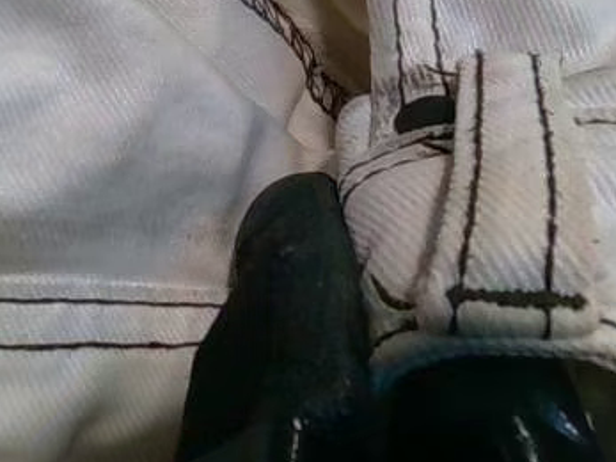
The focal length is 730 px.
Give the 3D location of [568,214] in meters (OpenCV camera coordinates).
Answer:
(0.022, -0.002, 0.063)

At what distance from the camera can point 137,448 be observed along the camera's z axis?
0.276ft

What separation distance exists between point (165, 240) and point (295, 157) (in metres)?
0.02

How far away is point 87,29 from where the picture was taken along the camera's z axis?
0.280ft

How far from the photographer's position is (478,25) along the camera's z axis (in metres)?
0.10

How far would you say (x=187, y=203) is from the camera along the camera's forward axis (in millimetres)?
92

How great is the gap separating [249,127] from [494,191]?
0.142 ft

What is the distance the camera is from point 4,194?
77 mm

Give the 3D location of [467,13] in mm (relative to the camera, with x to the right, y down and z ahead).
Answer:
(22, -31, 100)

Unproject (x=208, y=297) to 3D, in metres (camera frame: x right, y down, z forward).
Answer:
(-0.012, 0.008, 0.088)

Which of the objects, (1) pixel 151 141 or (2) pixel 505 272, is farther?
(1) pixel 151 141

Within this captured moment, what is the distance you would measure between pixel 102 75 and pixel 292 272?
36mm

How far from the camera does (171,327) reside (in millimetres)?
86

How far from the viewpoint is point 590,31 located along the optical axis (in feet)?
0.33

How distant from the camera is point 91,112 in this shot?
0.274ft

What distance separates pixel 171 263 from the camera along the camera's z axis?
0.09 metres

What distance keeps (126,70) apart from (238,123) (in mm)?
17

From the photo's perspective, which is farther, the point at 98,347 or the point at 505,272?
the point at 98,347

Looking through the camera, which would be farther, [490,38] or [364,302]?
[490,38]

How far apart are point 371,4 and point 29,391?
0.07 meters

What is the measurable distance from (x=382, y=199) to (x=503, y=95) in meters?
0.02
